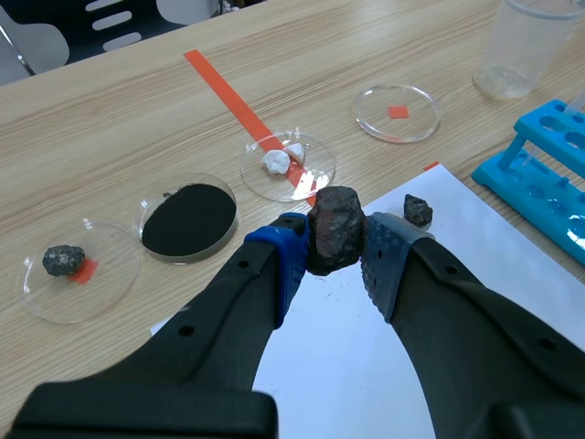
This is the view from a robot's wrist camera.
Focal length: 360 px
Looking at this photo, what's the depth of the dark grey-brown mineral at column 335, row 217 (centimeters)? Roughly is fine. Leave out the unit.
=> 14
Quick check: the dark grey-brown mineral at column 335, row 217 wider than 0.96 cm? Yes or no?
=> Yes
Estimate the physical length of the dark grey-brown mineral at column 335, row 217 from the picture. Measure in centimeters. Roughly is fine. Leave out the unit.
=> 3
